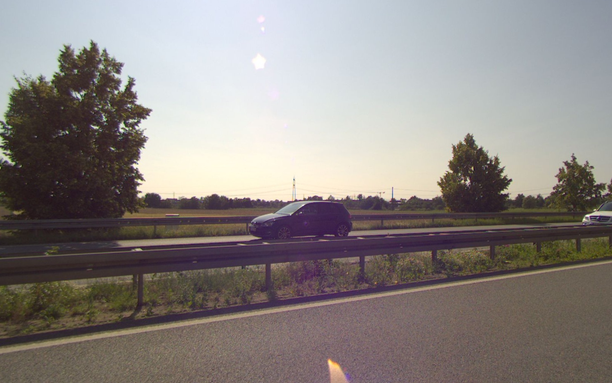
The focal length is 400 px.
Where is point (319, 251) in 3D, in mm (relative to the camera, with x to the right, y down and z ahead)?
(240, 983, 6828)

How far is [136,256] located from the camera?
534 centimetres

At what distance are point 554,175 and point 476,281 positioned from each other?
42161mm

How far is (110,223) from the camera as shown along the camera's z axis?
17.8 metres

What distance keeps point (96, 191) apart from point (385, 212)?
14440mm

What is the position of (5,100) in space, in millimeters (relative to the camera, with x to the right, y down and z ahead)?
(-12422, -3611, 16477)

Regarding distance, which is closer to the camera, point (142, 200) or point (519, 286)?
point (519, 286)

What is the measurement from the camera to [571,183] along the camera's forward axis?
3991cm

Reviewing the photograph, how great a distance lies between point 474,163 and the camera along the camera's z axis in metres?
32.0

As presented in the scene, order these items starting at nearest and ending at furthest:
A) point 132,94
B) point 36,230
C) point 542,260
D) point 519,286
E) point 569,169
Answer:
1. point 519,286
2. point 542,260
3. point 36,230
4. point 132,94
5. point 569,169

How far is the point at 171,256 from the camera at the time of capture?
18.3ft

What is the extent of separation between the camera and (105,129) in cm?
1628

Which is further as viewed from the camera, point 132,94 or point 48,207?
point 132,94

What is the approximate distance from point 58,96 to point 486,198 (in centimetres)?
2896

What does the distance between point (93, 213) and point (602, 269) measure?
55.3 feet

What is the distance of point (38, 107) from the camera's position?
56.6 feet

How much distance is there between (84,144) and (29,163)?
2.32 m

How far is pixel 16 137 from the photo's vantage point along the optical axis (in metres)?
15.8

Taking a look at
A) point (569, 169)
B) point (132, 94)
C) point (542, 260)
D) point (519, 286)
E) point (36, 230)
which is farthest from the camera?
point (569, 169)

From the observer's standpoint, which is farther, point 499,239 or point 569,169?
point 569,169

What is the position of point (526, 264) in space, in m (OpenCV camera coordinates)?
(4.73, 1.49, 8.73)

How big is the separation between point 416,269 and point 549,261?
3.59 m

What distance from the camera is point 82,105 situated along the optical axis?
16.0 meters
